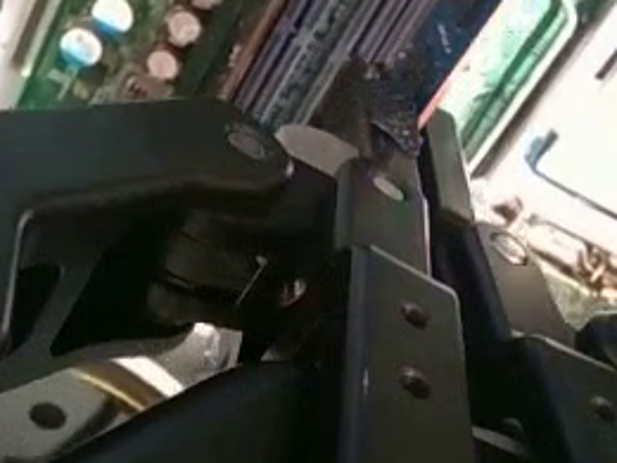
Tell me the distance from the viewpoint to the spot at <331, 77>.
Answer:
7.4 inches
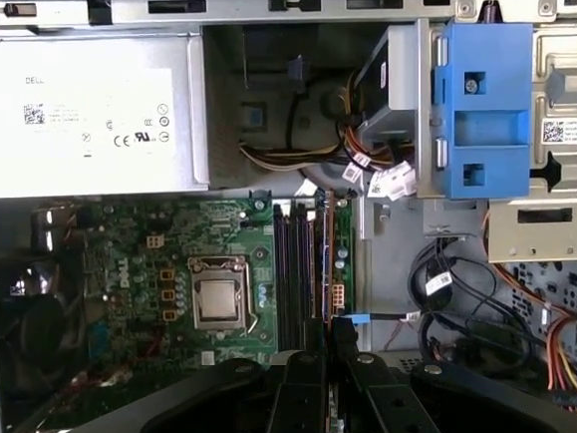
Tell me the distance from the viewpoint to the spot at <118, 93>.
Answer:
7.8 inches
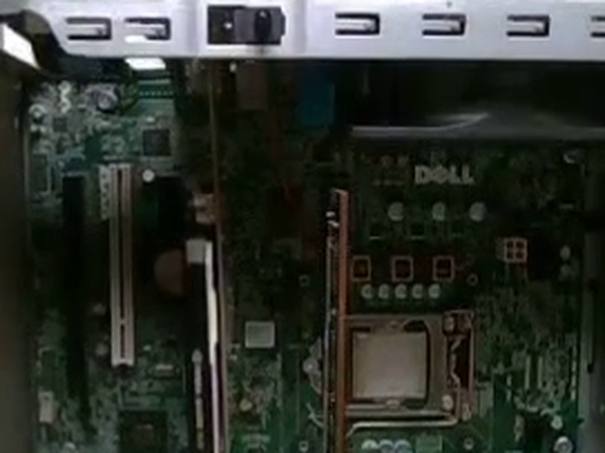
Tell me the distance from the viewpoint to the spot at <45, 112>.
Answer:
14.9 inches
